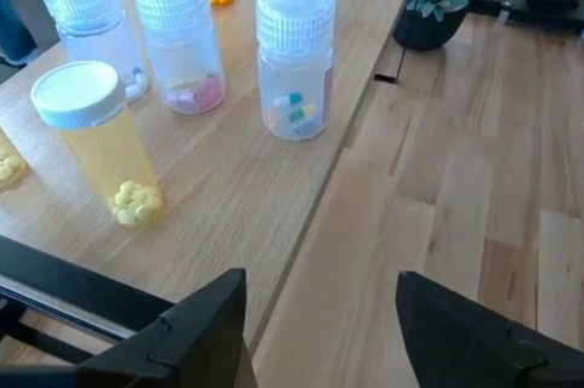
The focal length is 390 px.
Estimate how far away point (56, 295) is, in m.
0.11
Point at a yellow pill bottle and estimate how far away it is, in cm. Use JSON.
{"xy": [78, 92], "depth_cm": 11.8}
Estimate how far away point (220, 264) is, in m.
0.15
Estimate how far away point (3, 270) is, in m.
0.11
